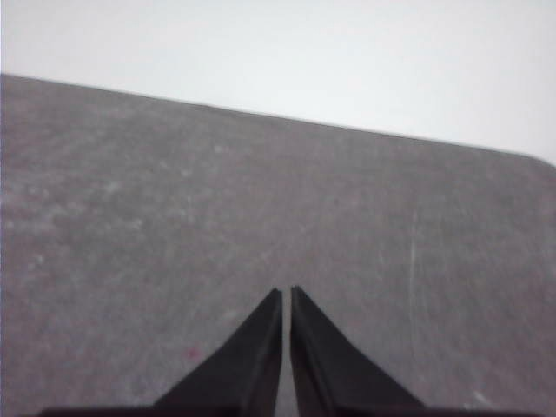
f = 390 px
- How far does point 143,154 lie from the point of view of this shot?
- 51 centimeters
- Of the two, point 162,153 and point 248,206, which is closest to the camera?
- Point 248,206
- Kindly provide the distance between point 162,153 and point 131,254.
- 22 centimeters
- Point 54,73 vs point 131,254: how much deeper into the scene is the first?
- 38 centimeters
- How far does point 318,249 lie from the point of view of this shot?
- 38 centimeters
- Quick one: depth of point 260,218?
- 42 centimeters
- Point 260,218 to point 143,154, how far?
- 20 centimeters
- Based on this photo, what's the distance between point 54,73 and point 248,206?
- 53 centimeters
